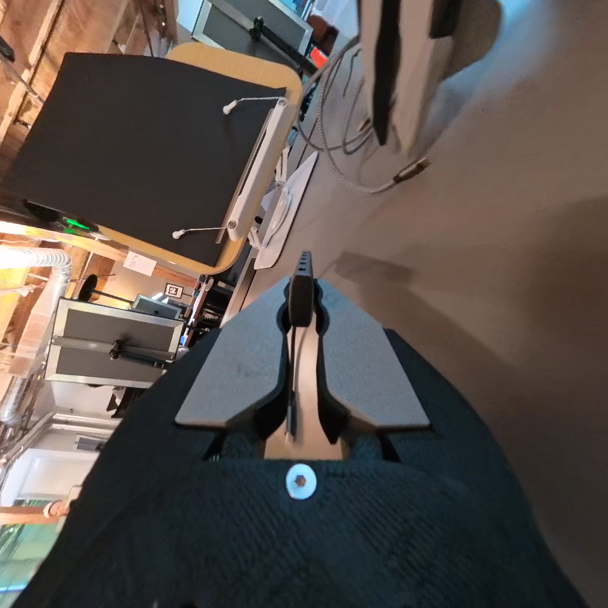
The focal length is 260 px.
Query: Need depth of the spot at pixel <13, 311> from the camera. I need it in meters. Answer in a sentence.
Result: The spot at pixel <13, 311> is at a depth of 4.419 m.
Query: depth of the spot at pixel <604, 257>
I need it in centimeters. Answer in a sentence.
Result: From the lens, the spot at pixel <604, 257> is about 8.7 cm away.
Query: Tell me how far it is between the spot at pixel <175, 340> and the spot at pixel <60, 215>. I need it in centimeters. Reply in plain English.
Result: Straight-line distance, the spot at pixel <175, 340> to the spot at pixel <60, 215>: 478.2 cm.
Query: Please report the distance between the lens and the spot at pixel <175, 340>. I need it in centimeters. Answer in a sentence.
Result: From the viewpoint of this photo, the spot at pixel <175, 340> is 80.1 cm away.
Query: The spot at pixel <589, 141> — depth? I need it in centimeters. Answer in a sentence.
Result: The z-distance from the camera to the spot at pixel <589, 141> is 10.3 cm.
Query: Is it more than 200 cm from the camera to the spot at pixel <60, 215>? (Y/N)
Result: Y
